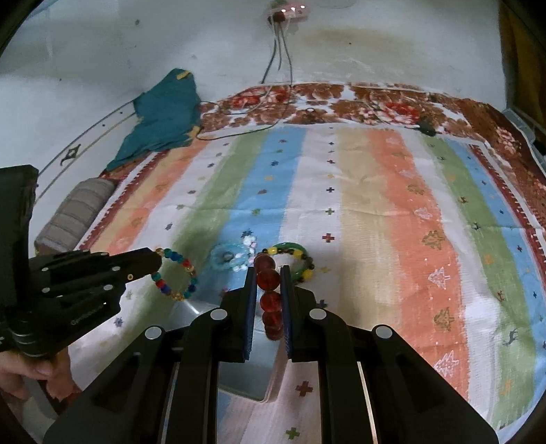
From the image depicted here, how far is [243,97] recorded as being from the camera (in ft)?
2.92

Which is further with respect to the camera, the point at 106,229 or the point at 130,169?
the point at 130,169

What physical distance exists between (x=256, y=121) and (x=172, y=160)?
344mm

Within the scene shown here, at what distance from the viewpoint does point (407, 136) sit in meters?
0.53

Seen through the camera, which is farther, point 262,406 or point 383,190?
point 383,190

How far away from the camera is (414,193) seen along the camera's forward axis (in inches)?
14.53

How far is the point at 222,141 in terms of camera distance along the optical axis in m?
0.69

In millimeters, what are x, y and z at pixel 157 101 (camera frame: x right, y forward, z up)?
(-608, 874, 638)

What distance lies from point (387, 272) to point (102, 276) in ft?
1.10

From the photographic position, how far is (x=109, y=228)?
47.8cm

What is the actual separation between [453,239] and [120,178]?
1.04 metres

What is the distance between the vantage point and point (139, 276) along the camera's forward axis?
0.14 metres

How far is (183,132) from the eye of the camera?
785 millimetres

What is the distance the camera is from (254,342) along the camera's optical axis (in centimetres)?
24.4

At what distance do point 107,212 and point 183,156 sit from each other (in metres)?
0.33

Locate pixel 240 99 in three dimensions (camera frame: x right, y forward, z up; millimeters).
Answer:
(-153, 890, 582)

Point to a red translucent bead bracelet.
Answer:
(269, 302)

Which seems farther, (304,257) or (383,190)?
(383,190)
